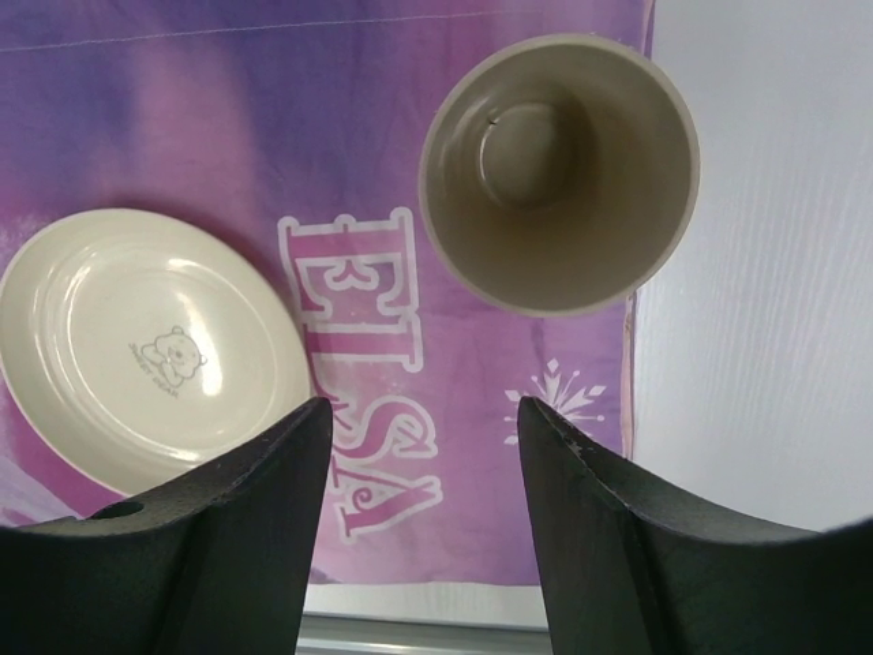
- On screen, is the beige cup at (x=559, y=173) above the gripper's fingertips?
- Yes.
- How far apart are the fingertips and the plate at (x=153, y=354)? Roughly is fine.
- The plate at (x=153, y=354) is 0.26 metres away.
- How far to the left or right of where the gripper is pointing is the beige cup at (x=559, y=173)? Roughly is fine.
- Maybe 0.07 metres right.
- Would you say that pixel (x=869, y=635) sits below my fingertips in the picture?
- Yes.
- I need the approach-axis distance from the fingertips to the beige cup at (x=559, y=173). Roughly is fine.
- Looks like 0.17 metres.
